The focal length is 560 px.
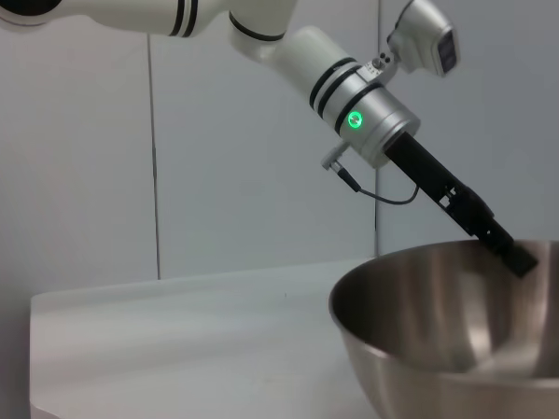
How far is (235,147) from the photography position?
35.33 inches

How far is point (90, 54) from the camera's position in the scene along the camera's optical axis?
0.803 meters

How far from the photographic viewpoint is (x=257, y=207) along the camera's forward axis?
0.926 meters

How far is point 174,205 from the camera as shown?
2.859ft

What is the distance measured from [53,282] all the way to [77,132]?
0.218 metres

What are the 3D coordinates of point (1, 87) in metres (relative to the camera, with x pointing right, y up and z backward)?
(-0.372, 0.164, -0.766)

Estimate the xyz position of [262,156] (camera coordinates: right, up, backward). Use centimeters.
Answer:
(-2.7, 8.7, -91.7)

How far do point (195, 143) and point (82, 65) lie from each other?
0.191 m

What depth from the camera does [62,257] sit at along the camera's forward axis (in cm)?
82.2

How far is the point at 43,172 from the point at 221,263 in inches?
11.74

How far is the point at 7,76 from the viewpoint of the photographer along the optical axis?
0.768 metres

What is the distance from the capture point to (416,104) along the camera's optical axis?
917 millimetres

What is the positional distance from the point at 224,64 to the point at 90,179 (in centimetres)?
26.5

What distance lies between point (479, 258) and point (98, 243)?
551 mm

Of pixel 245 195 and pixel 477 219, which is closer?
pixel 477 219

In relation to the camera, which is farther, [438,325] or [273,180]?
[273,180]

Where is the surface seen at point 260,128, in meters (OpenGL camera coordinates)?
(-0.030, 0.131, -0.909)

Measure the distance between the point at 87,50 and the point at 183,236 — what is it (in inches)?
11.90

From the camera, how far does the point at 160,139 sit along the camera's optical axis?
0.851 meters

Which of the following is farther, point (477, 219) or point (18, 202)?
point (18, 202)

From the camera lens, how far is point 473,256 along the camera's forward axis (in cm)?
52.4
